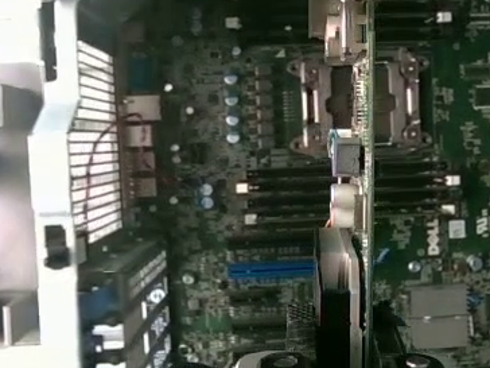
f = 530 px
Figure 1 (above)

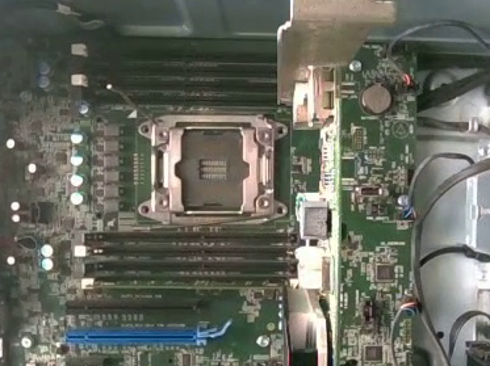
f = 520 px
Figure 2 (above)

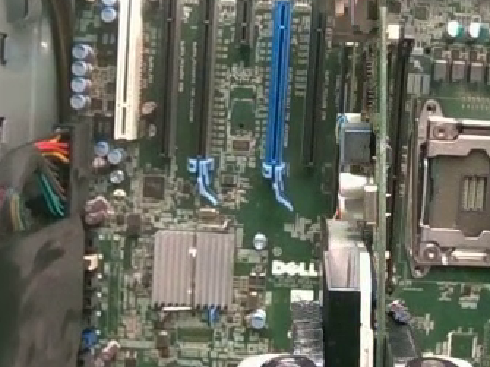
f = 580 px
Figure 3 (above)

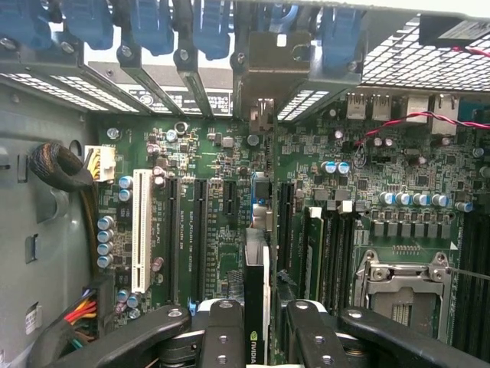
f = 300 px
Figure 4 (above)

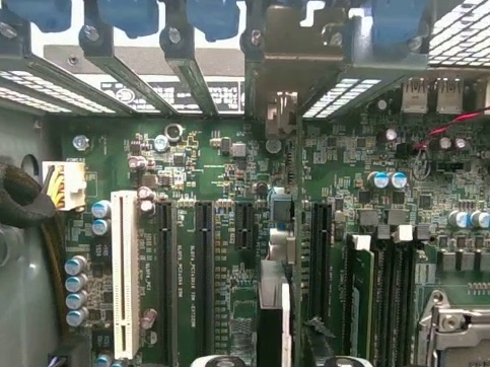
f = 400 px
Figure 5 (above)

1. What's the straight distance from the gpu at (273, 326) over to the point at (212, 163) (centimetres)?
About 10 centimetres
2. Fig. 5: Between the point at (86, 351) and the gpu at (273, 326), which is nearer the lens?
The gpu at (273, 326)
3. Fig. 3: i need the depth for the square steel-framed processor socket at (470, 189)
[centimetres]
About 32 centimetres
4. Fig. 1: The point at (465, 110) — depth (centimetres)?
About 37 centimetres
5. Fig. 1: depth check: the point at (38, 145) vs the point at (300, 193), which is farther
The point at (300, 193)
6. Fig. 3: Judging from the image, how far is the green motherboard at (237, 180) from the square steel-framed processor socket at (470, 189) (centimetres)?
About 13 centimetres
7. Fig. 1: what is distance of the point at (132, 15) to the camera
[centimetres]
About 34 centimetres
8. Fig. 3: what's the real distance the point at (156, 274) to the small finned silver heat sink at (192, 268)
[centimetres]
About 2 centimetres
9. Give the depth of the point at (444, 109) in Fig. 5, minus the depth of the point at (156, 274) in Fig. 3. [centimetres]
-14 centimetres
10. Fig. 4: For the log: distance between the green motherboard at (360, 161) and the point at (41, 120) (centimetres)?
About 20 centimetres
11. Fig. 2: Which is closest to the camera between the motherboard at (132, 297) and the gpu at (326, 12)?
The gpu
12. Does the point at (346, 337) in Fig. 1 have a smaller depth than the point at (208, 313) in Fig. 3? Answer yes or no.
Yes
